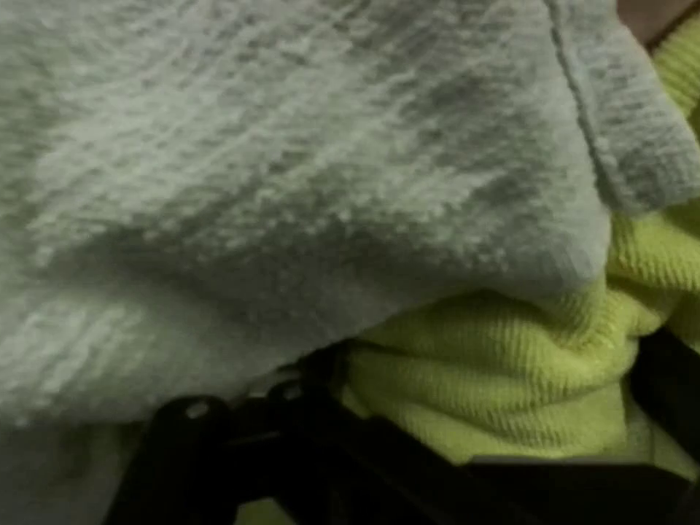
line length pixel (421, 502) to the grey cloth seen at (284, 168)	0.054 m
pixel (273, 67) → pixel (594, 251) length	0.062 m
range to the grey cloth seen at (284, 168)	0.084 m
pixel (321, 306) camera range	0.104 m
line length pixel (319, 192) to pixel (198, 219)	0.019 m
